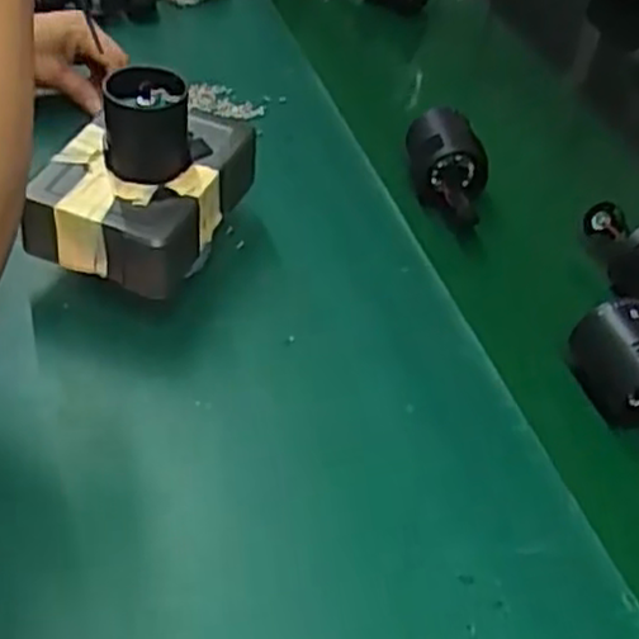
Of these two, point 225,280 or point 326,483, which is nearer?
point 326,483

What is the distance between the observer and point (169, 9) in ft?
3.128

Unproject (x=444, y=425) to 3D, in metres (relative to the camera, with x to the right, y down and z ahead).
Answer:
(0.079, 0.069, 0.555)

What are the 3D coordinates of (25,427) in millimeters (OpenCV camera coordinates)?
(-184, 67, 522)

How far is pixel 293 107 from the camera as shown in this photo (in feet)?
2.767

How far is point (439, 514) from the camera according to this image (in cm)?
50.9

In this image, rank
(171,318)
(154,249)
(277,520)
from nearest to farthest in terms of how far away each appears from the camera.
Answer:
(277,520)
(154,249)
(171,318)

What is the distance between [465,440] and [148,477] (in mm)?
201

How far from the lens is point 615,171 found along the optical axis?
124.0cm

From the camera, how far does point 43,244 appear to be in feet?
1.922

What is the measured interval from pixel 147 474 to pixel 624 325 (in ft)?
1.054

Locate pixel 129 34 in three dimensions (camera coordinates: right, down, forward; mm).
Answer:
(-200, -295, 929)

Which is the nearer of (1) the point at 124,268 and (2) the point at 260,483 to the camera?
(2) the point at 260,483

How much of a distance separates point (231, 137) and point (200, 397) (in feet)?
0.668

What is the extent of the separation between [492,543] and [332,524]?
94 millimetres

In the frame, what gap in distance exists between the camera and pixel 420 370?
58.7 centimetres

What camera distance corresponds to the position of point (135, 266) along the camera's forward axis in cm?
56.5

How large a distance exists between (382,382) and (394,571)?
0.461ft

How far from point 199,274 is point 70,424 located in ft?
0.540

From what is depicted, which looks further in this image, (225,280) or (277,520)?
(225,280)

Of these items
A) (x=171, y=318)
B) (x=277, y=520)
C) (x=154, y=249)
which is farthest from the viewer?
(x=171, y=318)

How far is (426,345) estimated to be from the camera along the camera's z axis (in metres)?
0.604

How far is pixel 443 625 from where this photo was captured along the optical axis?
45.1 cm
